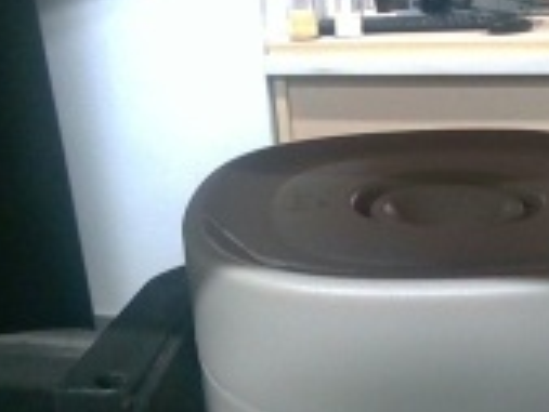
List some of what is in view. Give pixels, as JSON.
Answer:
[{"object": "brown lid", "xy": [462, 206]}]

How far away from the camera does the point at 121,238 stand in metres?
1.78

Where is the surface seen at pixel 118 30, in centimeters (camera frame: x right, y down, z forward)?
(-32.8, -37.5, 162.0)

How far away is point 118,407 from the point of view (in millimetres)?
72

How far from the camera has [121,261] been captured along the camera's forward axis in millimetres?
1803

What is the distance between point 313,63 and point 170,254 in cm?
58.8

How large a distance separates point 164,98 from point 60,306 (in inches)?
21.67

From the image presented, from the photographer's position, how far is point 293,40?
1.57m

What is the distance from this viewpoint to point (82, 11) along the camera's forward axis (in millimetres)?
1636

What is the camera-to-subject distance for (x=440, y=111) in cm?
148.4

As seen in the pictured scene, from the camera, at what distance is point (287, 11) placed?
1.58 meters

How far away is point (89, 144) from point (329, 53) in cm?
61.1

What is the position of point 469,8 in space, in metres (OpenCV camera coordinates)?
(0.458, -0.464, 1.645)

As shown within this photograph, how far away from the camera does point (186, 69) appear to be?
1594mm

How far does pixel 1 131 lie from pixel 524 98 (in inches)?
43.09
